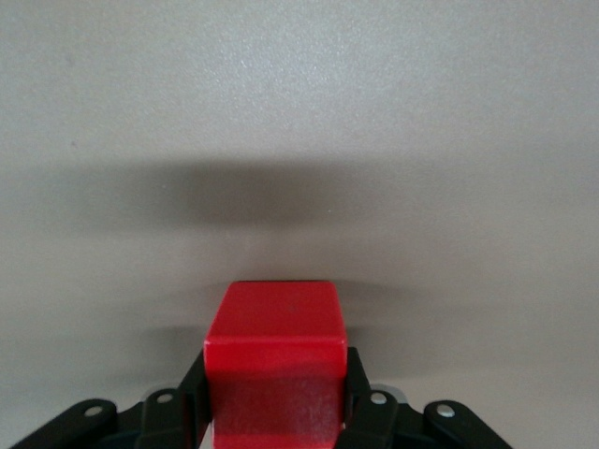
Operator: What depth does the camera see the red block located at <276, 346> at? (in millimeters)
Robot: Its depth is about 125 mm.
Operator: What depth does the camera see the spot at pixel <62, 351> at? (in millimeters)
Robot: Its depth is about 172 mm.
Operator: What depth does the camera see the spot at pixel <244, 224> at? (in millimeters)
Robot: Its depth is about 159 mm.
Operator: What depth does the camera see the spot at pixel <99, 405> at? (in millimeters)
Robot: Its depth is about 108 mm.
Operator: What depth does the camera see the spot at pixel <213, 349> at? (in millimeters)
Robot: Its depth is about 124 mm.
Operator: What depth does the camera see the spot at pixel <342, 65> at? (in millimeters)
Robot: Its depth is about 143 mm.
